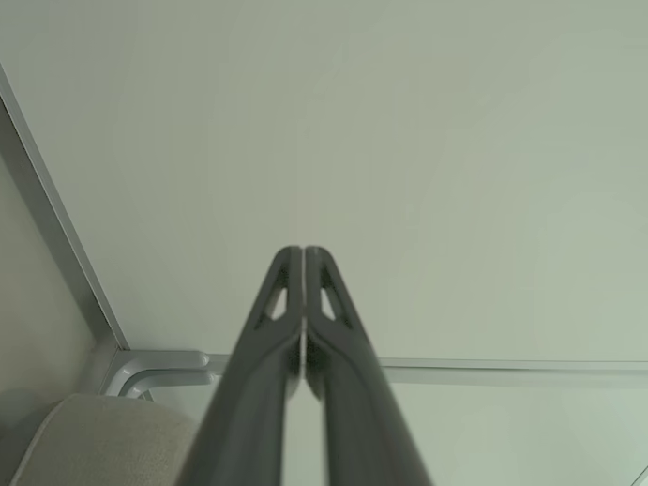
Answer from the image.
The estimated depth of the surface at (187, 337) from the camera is 0.84 m.
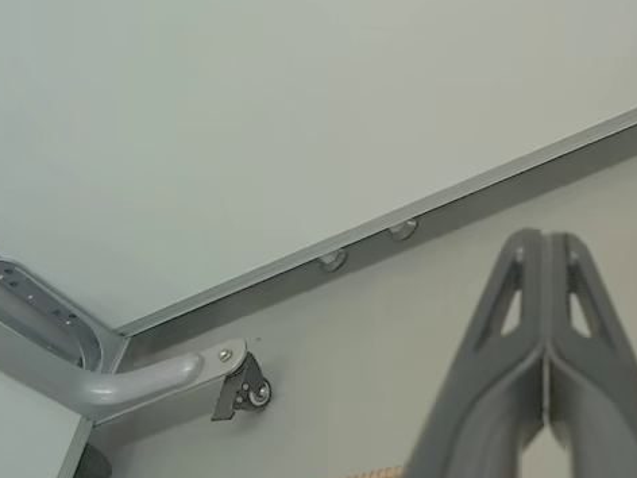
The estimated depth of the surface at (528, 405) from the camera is 0.07 m.
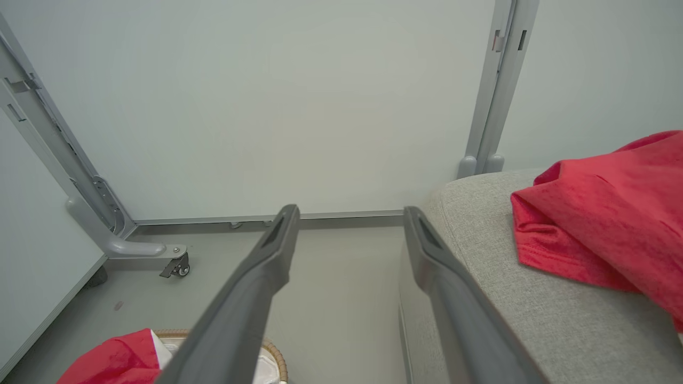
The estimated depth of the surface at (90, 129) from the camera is 0.60 m.
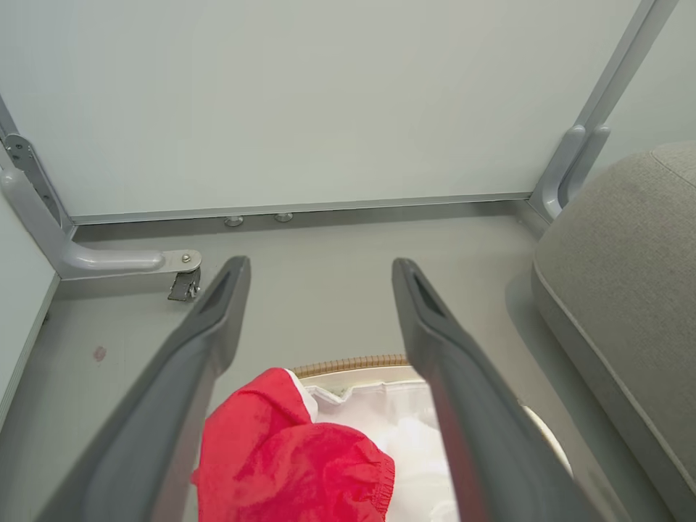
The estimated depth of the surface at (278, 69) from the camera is 0.49 m.
